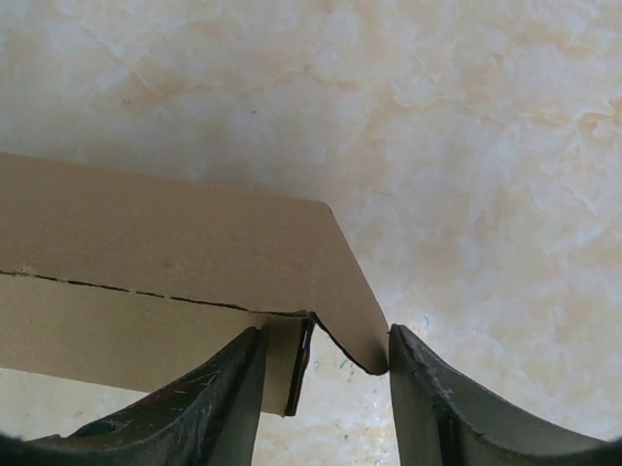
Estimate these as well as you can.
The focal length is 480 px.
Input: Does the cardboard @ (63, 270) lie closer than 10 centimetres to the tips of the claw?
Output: yep
